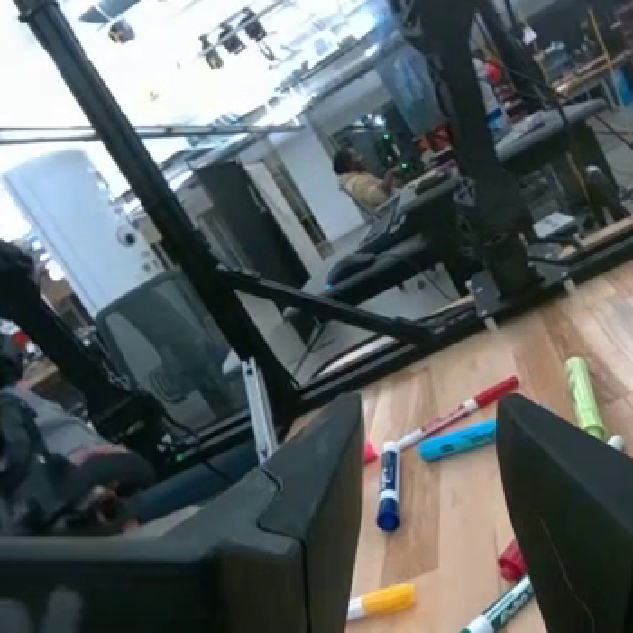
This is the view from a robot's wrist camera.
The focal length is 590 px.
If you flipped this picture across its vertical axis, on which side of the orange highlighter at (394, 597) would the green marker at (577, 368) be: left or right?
left
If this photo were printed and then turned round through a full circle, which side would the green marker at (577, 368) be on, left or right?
right
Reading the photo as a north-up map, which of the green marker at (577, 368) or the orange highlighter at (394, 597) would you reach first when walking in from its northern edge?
the green marker
